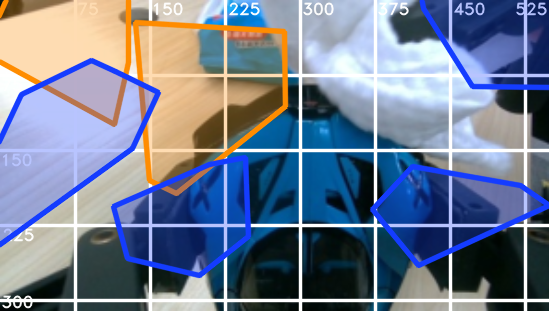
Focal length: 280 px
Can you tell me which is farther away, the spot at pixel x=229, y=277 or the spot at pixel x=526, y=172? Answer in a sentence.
Of the two, the spot at pixel x=229, y=277 and the spot at pixel x=526, y=172, the farther is the spot at pixel x=526, y=172.

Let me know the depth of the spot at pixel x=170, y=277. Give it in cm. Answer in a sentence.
The spot at pixel x=170, y=277 appears at a camera distance of 7 cm.

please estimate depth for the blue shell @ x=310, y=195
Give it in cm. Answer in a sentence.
The range from the camera to the blue shell @ x=310, y=195 is 7 cm.

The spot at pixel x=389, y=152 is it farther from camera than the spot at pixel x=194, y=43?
No

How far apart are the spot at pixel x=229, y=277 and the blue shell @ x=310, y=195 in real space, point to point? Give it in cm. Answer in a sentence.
The blue shell @ x=310, y=195 lies at a distance from the spot at pixel x=229, y=277 of about 3 cm.

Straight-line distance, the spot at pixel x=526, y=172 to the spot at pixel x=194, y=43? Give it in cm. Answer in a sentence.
The straight-line distance between the spot at pixel x=526, y=172 and the spot at pixel x=194, y=43 is 42 cm.

